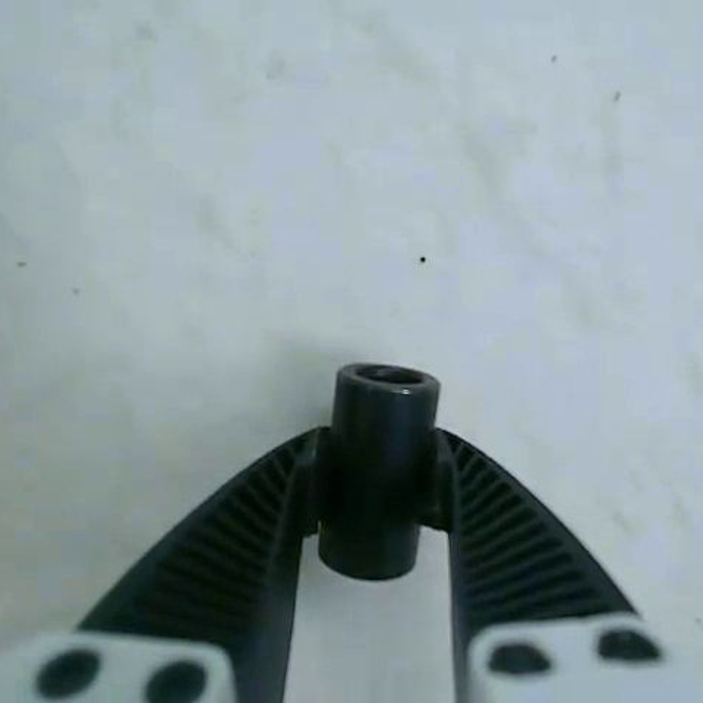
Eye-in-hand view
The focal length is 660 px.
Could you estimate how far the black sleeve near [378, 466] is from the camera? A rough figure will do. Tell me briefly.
5 in, roughly.
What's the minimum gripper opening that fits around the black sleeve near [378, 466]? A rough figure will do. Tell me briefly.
About 1 in across.
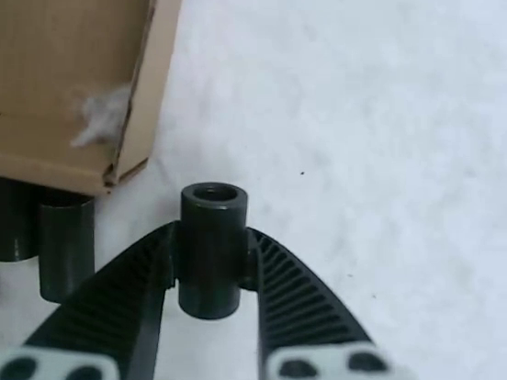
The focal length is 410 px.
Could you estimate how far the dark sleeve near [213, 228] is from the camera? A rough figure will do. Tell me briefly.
4 in, roughly.
